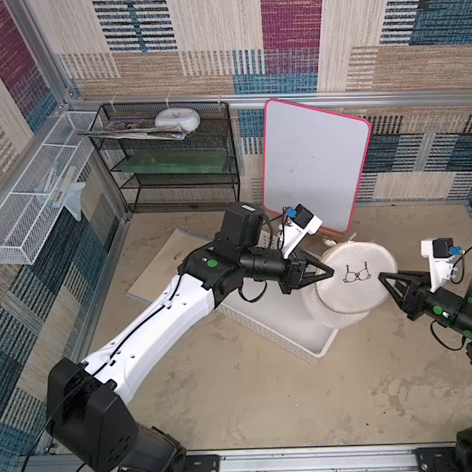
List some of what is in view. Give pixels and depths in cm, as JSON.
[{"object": "black mesh shelf rack", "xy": [165, 160], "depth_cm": 99.8}, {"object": "green board in shelf", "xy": [138, 161], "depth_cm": 100.5}]
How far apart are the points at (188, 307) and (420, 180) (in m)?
0.95
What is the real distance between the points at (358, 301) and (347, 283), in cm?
4.5
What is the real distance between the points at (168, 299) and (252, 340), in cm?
46.8
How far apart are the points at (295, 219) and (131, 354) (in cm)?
32.4
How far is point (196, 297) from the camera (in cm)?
51.5
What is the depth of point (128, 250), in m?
1.13
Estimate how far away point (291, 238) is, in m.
0.64
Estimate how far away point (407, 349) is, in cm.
93.1
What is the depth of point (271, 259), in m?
0.63
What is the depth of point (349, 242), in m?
0.69
